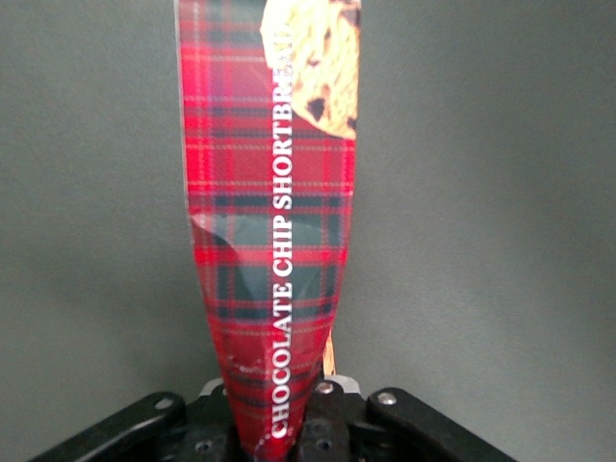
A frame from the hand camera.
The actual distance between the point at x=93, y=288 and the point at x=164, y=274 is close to 3 centimeters.
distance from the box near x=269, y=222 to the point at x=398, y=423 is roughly 7 centimeters
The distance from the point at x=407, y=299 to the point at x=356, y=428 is 10 centimeters.
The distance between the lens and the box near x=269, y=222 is 7 centimeters.
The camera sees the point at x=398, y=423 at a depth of 10 centimeters.
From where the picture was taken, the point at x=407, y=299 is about 19 centimeters away.
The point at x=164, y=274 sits 18 centimeters from the camera.
